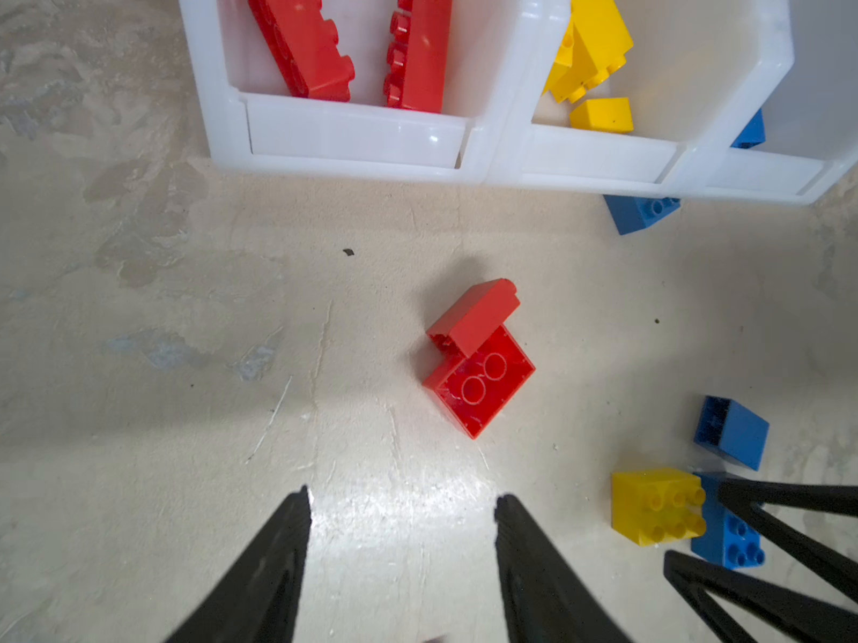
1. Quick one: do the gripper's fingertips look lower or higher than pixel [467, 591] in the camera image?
Higher.
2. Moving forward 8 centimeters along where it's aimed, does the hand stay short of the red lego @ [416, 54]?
Yes.
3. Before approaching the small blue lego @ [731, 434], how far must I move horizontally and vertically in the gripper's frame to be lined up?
Right by 20.7 centimeters; down by 7.8 centimeters.
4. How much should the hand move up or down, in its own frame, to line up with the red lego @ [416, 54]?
Up by 11.2 centimeters.
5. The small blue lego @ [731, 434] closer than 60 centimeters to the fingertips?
Yes.
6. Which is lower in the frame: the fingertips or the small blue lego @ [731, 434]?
The fingertips.
